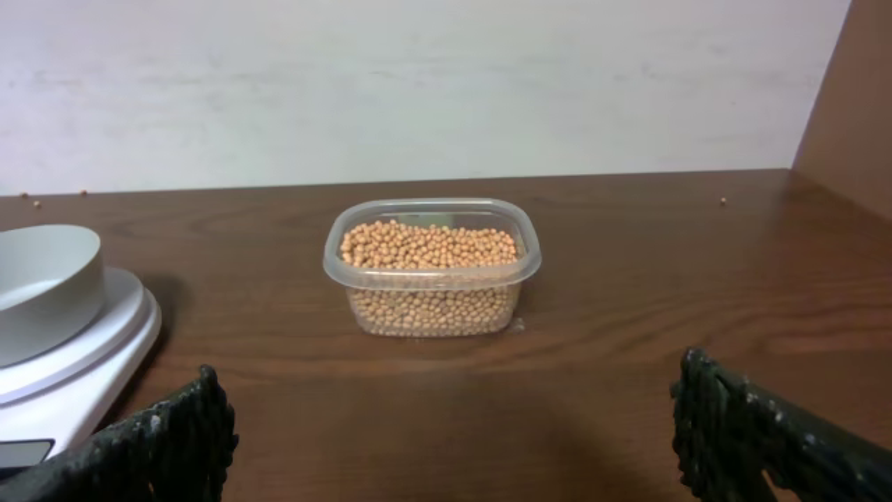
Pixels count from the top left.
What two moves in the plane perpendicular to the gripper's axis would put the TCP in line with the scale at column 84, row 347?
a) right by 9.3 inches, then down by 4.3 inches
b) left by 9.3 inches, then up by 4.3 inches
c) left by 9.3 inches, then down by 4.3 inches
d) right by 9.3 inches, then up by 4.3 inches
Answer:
c
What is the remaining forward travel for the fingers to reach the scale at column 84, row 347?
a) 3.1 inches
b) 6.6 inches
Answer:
b
